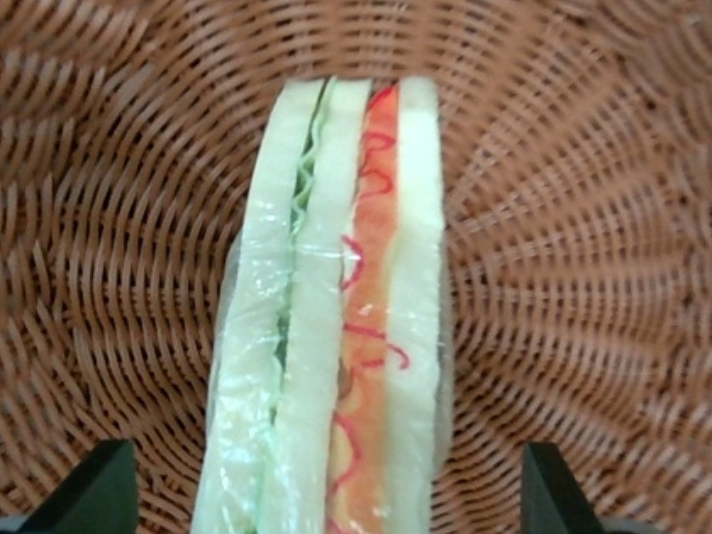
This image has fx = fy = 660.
### Along the gripper's pointing direction, would the basket weave seen at 648,214 lie beyond a 2 in advance? Write 1 for yes and 0 for no.
1

### For alignment with the basket weave seen at 648,214, is a rightward move of the end effector required? Write 1 for yes and 0 for no.
1

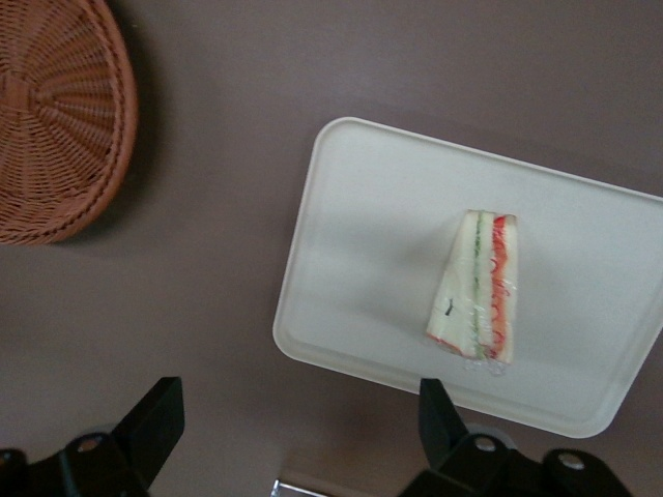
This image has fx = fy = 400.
### Along the gripper's pointing direction, would the round reddish-brown woven wicker basket seen at 57,114 lie beyond a 20 in advance? Write 1 for yes and 0 for no.
0

### For alignment with the round reddish-brown woven wicker basket seen at 57,114, is a rightward move of the end effector required? Write 1 for yes and 0 for no.
0

